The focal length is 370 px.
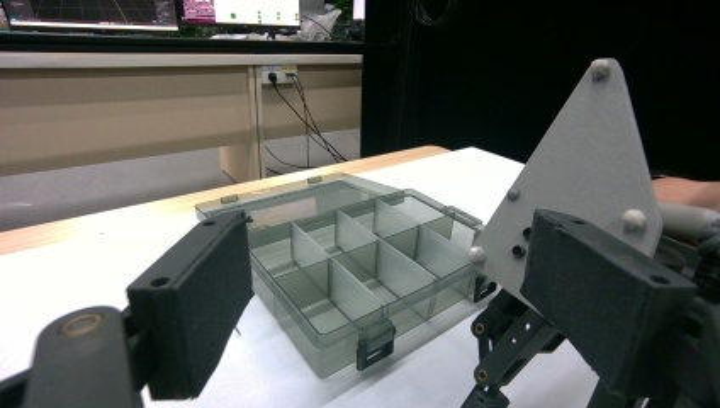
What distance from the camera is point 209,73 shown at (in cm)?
135.8

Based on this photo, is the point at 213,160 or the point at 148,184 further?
the point at 213,160

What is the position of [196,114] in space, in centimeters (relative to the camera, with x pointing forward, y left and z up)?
(139.0, 62.1, 33.9)

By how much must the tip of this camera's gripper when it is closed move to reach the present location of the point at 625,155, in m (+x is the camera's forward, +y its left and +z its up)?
(-0.008, -0.067, 0.022)

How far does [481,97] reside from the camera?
1094mm

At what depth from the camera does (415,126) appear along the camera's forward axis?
1.354 meters

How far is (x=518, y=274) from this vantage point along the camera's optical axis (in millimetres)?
122

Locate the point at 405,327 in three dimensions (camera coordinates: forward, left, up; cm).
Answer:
(26.5, -3.2, -8.8)

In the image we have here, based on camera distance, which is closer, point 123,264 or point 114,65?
point 123,264

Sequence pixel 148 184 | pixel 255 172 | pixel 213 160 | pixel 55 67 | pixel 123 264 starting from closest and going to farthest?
pixel 123 264 < pixel 55 67 < pixel 255 172 < pixel 148 184 < pixel 213 160

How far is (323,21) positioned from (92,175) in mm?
1551

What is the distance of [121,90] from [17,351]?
1.246 m

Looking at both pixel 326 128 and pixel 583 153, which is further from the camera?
pixel 326 128

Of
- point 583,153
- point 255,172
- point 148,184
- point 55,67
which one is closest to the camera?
point 583,153

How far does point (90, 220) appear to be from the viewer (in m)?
0.402

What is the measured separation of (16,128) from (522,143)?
4.969ft

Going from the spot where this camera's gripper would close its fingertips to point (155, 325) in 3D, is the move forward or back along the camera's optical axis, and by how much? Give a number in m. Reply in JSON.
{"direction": "back", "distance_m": 0.052}

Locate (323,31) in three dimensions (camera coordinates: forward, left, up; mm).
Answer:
(1824, 182, 858)

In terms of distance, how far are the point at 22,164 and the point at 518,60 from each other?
153.8 centimetres

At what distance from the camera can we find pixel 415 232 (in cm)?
33.4

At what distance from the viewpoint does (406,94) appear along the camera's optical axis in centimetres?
129.0

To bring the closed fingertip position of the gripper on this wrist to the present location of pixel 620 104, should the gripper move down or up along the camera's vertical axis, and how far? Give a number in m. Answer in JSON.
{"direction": "up", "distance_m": 0.037}

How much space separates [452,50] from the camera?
3.796 ft

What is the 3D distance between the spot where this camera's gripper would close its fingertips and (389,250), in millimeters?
188

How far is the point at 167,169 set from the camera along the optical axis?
2.232 meters

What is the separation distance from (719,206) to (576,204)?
6.8 centimetres

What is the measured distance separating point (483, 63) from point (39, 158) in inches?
56.32
